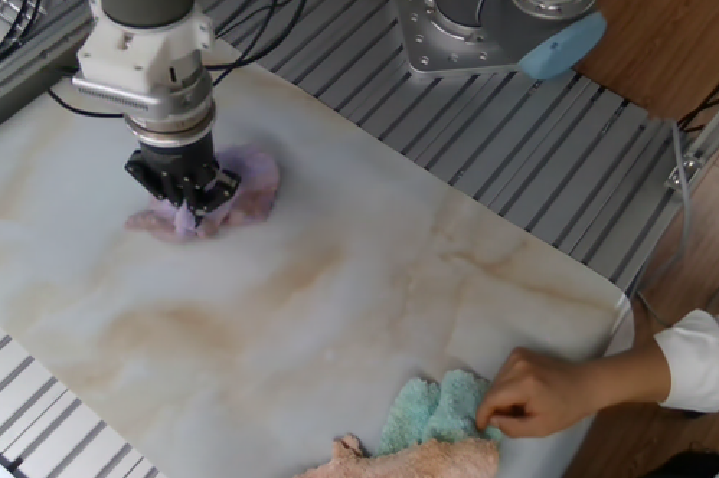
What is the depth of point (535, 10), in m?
0.83
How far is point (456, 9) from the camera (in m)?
0.98
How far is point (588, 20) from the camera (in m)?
0.84
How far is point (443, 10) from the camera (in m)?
1.00
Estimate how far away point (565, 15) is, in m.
0.82
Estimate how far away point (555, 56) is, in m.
0.87
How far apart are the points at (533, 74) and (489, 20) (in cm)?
9.8
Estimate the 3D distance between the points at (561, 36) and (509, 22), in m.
0.07
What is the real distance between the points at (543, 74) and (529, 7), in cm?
10.4
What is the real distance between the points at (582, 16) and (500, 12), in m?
0.11
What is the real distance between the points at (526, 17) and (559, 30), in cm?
4.5
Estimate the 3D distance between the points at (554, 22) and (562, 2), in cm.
2.8
